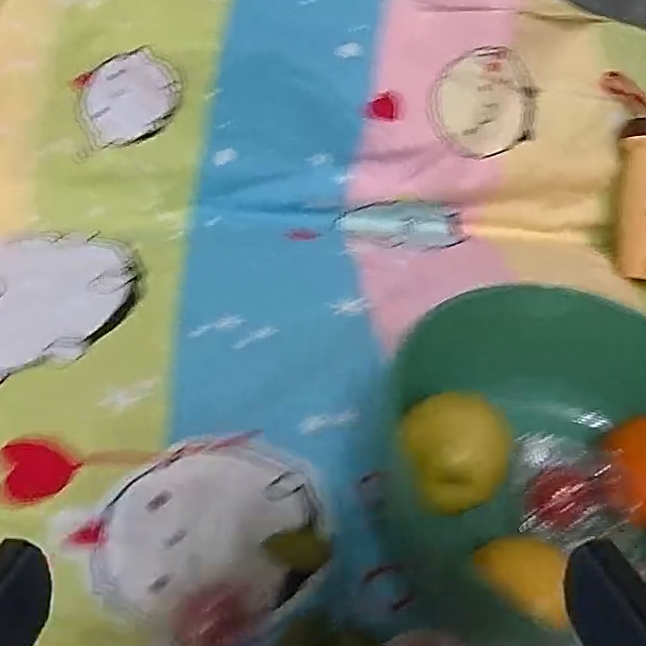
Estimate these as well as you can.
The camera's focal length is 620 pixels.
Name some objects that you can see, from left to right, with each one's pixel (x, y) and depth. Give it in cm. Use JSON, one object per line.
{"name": "small green fruit", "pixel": [304, 551], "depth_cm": 25.6}
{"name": "yellow lemon", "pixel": [458, 445], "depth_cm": 25.9}
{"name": "yellow lemon", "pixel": [528, 571], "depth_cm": 21.8}
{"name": "red wrapped candy", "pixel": [576, 495], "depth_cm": 26.7}

